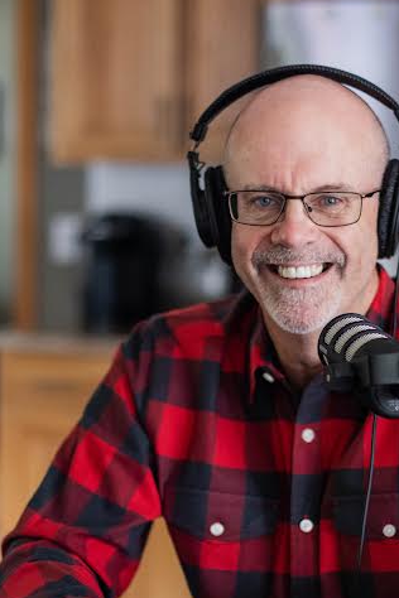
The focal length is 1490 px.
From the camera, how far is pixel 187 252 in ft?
15.6

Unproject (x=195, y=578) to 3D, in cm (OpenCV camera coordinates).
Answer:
(0, 31, 164)

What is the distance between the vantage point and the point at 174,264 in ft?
15.7

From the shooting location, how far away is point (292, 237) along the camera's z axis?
5.24 feet

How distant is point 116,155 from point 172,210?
34cm

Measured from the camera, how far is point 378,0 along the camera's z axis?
3812mm

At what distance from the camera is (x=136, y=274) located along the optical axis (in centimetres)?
465

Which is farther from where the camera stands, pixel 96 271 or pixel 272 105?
pixel 96 271

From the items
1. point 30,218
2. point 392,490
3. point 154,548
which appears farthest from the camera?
point 30,218

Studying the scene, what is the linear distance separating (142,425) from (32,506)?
0.50ft

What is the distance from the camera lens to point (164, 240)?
479 cm

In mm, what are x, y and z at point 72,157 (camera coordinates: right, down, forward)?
(-387, -434, 4587)

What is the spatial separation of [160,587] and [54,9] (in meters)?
1.78

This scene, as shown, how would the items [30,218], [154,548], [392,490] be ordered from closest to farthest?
[392,490], [154,548], [30,218]

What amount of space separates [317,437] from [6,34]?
671 centimetres

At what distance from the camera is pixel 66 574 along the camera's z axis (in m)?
1.54

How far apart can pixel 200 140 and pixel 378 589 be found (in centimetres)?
52

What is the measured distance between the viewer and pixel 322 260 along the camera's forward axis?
63.3 inches

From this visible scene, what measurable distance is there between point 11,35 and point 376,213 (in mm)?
6580

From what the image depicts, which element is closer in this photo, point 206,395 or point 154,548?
point 206,395

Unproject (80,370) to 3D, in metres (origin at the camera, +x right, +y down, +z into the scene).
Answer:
(-0.34, 0.20, 4.30)

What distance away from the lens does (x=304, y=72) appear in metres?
1.61

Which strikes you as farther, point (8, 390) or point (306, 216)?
point (8, 390)
